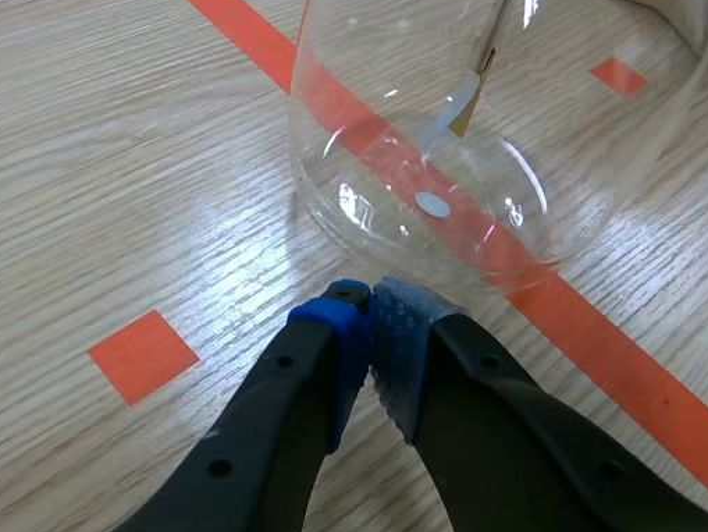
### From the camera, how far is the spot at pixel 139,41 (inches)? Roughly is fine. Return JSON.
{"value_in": 8}

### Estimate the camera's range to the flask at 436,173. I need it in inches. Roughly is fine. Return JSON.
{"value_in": 7}

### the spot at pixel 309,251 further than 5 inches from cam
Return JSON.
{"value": true}

